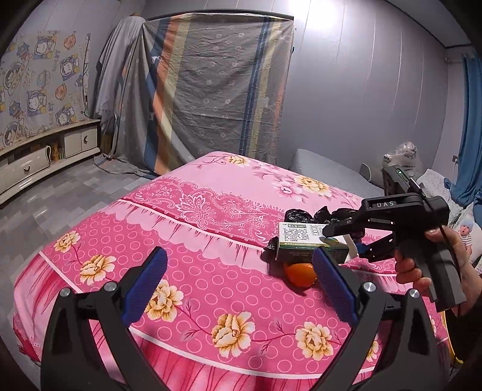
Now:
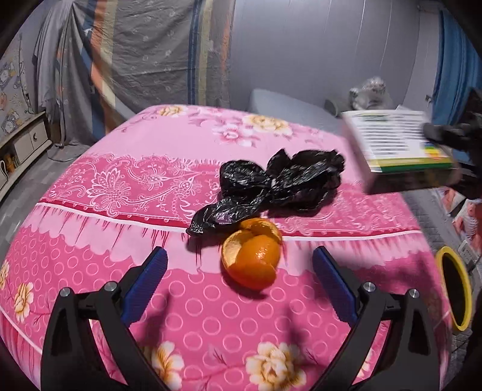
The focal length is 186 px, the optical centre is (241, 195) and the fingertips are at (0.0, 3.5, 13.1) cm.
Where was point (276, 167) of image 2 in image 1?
[320, 218]
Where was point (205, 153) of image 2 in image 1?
[269, 201]
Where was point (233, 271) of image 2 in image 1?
[291, 276]
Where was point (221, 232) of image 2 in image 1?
[286, 252]
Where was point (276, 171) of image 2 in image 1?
[320, 221]
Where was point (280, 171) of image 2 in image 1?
[323, 221]
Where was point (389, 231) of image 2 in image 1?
[397, 272]
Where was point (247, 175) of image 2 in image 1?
[303, 220]
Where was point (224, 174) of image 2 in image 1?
[289, 217]
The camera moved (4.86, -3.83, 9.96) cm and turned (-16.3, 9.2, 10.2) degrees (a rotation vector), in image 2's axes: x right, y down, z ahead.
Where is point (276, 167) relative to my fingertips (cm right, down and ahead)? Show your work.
Same point in image 1: (320, 218)
Lens distortion: too large to triangulate
Depth by eye ≈ 26.8 cm
Right of the camera ≈ 5.3 cm
Down from the camera ≈ -4.2 cm
Offset = (right, down, depth) - fingertips = (5.3, -4.2, 26.8) - (0.0, 3.5, 13.1) = (5.3, -7.7, 13.7) cm
Between the fingers? no
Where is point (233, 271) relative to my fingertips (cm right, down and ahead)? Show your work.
Same point in image 1: (291, 276)
Lens distortion: small
Without the rotation = (291, 276) rotated by (16.3, -9.2, -10.2) degrees = (265, 211)
Disparity in y = 211 - 271 = -60 px
Pixels from centre = 211 - 195 = 16 px
Depth = (focal length * move down - pixels from centre * move ahead) / disparity = (186 * (-3.83) - 16 * 9.96) / (-60) = (-712.38 - 159.36) / (-60) = -871.74 / (-60) = 14.5 cm
Right of the camera ≈ -0.6 cm
Down from the camera ≈ 6.3 cm
Offset = (right, down, depth) - fingertips = (-0.6, 6.3, 14.5) - (0.0, 3.5, 13.1) = (-0.6, 2.8, 1.4) cm
Between the fingers? no
